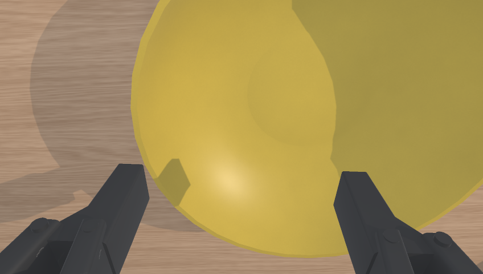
Q: Would the hand remain short of the bowl seen at 308,112 following a 14 cm forward move along its axis? Return a boolean.
A: False
Q: Figure out the distance from the fingertips to the spot at pixel 187,151.
A: About 7.0 cm.
Q: How far do I need to slide sideways to line up with the bowl seen at 308,112?
A: 4.2 cm to the right.
Q: Hey, is the hand aimed at the spot at pixel 261,191 to within about 4 cm? Return a boolean.
A: False
Q: Need the left-right offset of the spot at pixel 320,176 wrt the fingertips.
A: 5.4 cm to the right.
Q: Need depth of the spot at pixel 320,176 from the camera.
A: About 21.4 cm.
Q: Report the depth value at the spot at pixel 261,191.
A: About 21.1 cm.
